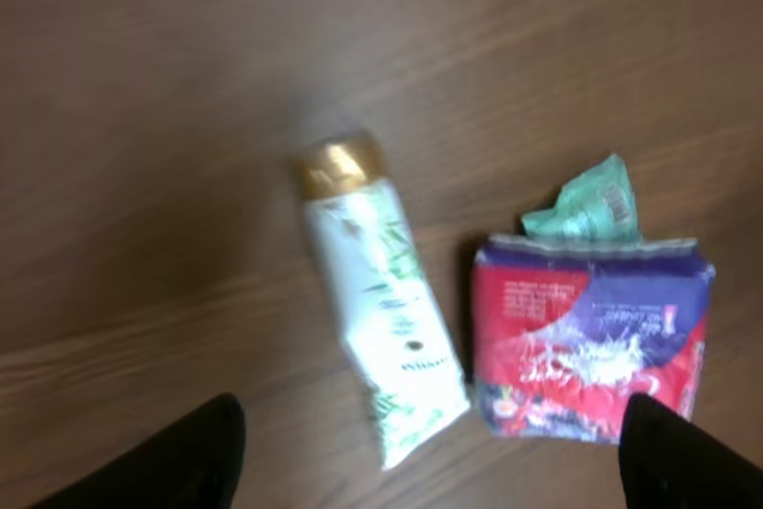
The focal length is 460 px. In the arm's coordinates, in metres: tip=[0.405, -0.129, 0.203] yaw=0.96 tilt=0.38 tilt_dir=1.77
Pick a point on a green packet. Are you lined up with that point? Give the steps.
Green packet: at (589, 217)
Going straight down, the gripper lands at: (344, 263)
Gap right in the image ≈ 0.164 m
Gap up in the image ≈ 0.021 m
Image right, in the arm's axes = (cos(yaw), sin(yaw)) = (cos(0.96), sin(0.96)) = (0.574, 0.819)
Image up, in the arm's axes = (-sin(yaw), cos(yaw)) = (-0.819, 0.574)
Move = gap right × image right + gap up × image up = 0.164 × (0.574, 0.819) + 0.021 × (-0.819, 0.574) = (0.077, 0.146) m
New position = tip + move = (0.405, -0.129) + (0.077, 0.146) = (0.482, 0.017) m
Length of the move = √(0.077² + 0.146²) = 0.165 m
Lined up (within 0.02 m)? 0.165 ≥ 0.02, so no
